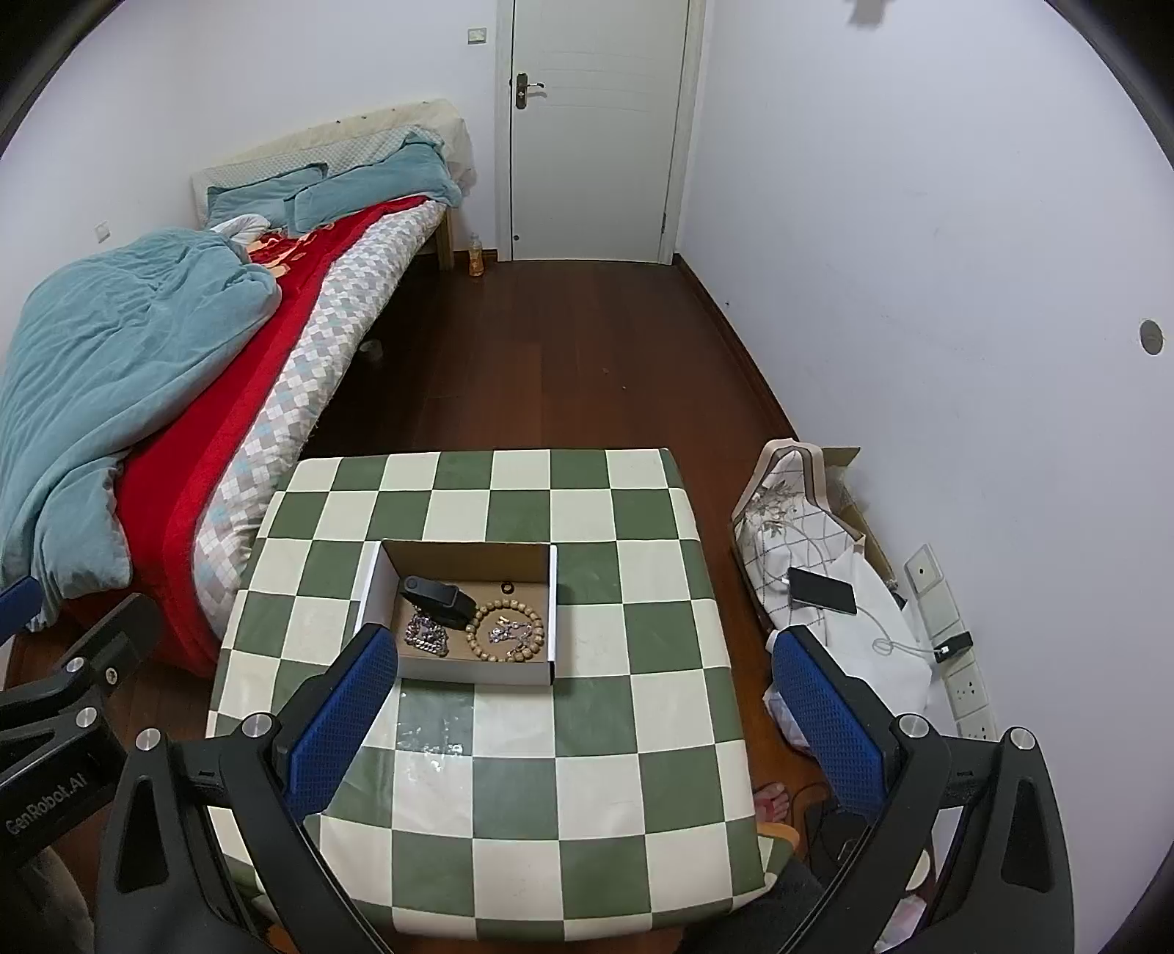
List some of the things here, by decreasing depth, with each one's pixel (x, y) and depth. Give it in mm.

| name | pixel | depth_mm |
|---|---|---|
| plastic bottle | [476, 266] | 1966 |
| blue pillow | [415, 169] | 1432 |
| white fabric bag | [784, 518] | 849 |
| black smartphone | [807, 588] | 744 |
| bed | [273, 340] | 705 |
| white cardboard box | [527, 572] | 457 |
| silver chain | [423, 632] | 425 |
| black plastic device | [445, 604] | 403 |

